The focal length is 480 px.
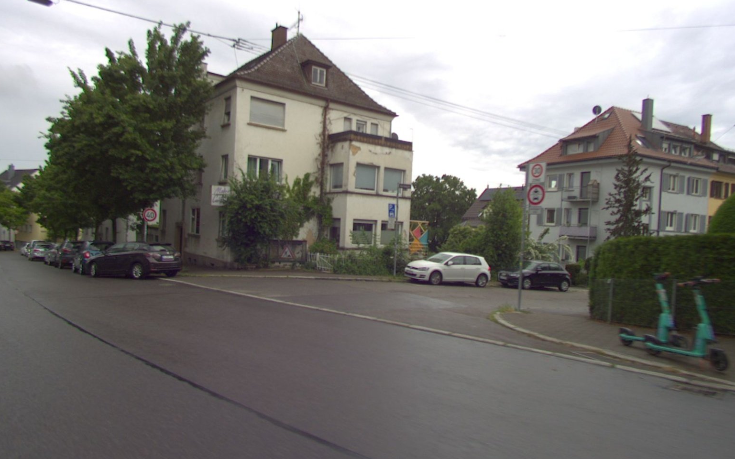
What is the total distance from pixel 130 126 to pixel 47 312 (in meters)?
12.9

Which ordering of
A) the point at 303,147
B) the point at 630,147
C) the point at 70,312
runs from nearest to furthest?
the point at 70,312, the point at 303,147, the point at 630,147

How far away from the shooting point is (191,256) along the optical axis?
27743 millimetres

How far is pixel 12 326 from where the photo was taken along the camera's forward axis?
7.91 metres

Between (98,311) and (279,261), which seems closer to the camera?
(98,311)

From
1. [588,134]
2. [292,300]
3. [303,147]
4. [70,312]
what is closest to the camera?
[70,312]

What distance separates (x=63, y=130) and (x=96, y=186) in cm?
514

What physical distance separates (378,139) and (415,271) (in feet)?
28.2

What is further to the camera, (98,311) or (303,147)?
(303,147)

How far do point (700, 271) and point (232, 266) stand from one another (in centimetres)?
1925

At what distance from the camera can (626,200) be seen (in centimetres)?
3413

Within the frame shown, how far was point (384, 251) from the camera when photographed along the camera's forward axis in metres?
23.9

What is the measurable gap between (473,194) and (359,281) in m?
57.9

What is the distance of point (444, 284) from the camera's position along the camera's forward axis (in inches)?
901

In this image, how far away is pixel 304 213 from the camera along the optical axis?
26.0 meters

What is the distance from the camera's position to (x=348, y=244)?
25571 millimetres

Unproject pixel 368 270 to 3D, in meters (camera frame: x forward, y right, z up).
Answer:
(23.04, 0.03, -1.95)

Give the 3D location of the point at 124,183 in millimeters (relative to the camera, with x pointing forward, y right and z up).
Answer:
(23561, -12221, 2235)

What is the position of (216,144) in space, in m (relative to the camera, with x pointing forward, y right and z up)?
(25.38, -8.13, 4.43)

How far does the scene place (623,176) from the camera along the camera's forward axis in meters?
35.1

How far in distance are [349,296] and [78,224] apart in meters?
39.3

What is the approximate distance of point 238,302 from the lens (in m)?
12.0
